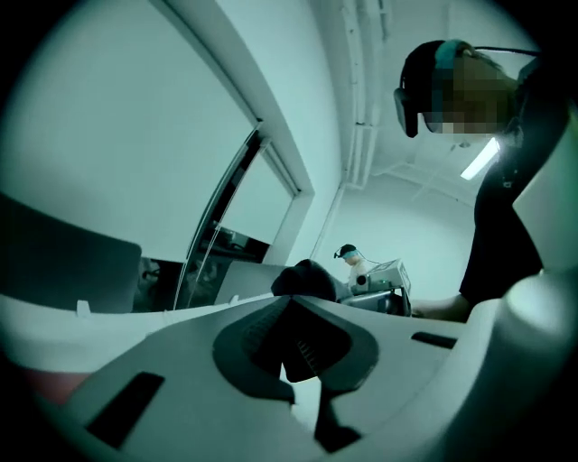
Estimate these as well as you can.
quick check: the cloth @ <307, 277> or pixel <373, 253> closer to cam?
the cloth @ <307, 277>
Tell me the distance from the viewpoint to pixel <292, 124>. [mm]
653 millimeters
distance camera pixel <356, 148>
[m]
1.652 meters
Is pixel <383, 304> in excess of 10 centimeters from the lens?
yes
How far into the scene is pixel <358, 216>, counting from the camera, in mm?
2386 millimeters
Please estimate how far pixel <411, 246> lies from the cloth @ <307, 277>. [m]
2.909 meters
